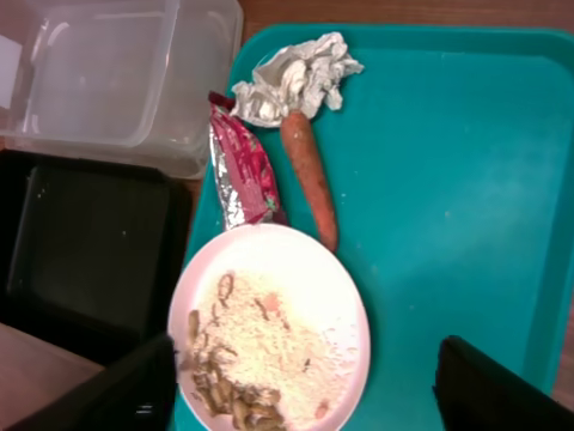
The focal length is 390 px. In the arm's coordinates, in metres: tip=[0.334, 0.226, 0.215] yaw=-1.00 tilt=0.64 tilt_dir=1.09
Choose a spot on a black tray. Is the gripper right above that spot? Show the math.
Black tray: pixel (81, 240)
Going straight down, the gripper lands at: (405, 290)
Gap right in the image: about -0.354 m
Gap up in the image: about 0.043 m
Image right, in the arm's axes = (cos(yaw), sin(yaw)) = (cos(-1.00), sin(-1.00)) = (0.540, -0.841)
Image up, in the arm's axes = (-sin(yaw), cos(yaw)) = (0.841, 0.540)
Move = gap right * image right + gap up * image up = -0.354 * (0.540, -0.841) + 0.043 * (0.841, 0.540) = (-0.155, 0.321) m
New position = tip + move = (0.334, 0.226) + (-0.155, 0.321) = (0.179, 0.547) m
Distance to move = sqrt((-0.155)^2 + 0.321^2) = 0.356 m
Lined up (within 0.02 m)? 0.356 >= 0.02, so no
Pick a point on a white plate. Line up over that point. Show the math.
White plate: pixel (269, 250)
Going straight down, the gripper lands at: (405, 290)
Gap right in the image: about -0.112 m
Gap up in the image: about 0.031 m
Image right, in the arm's axes = (cos(yaw), sin(yaw)) = (cos(-1.00), sin(-1.00)) = (0.540, -0.841)
Image up, in the arm's axes = (-sin(yaw), cos(yaw)) = (0.841, 0.540)
Move = gap right * image right + gap up * image up = -0.112 * (0.540, -0.841) + 0.031 * (0.841, 0.540) = (-0.034, 0.111) m
New position = tip + move = (0.334, 0.226) + (-0.034, 0.111) = (0.300, 0.337) m
Distance to move = sqrt((-0.034)^2 + 0.111^2) = 0.116 m
Already lined up (within 0.02 m)? 0.116 >= 0.02, so no
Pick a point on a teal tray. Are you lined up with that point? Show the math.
Teal tray: pixel (458, 141)
Going straight down, the gripper lands at: (405, 290)
Gap right in the image: about 0.043 m
Gap up in the image: about 0.114 m
Image right, in the arm's axes = (cos(yaw), sin(yaw)) = (cos(-1.00), sin(-1.00)) = (0.540, -0.841)
Image up, in the arm's axes = (-sin(yaw), cos(yaw)) = (0.841, 0.540)
Move = gap right * image right + gap up * image up = 0.043 * (0.540, -0.841) + 0.114 * (0.841, 0.540) = (0.119, 0.025) m
New position = tip + move = (0.334, 0.226) + (0.119, 0.025) = (0.453, 0.251) m
Distance to move = sqrt(0.119^2 + 0.025^2) = 0.122 m
Lined up (within 0.02 m)? 0.122 >= 0.02, so no
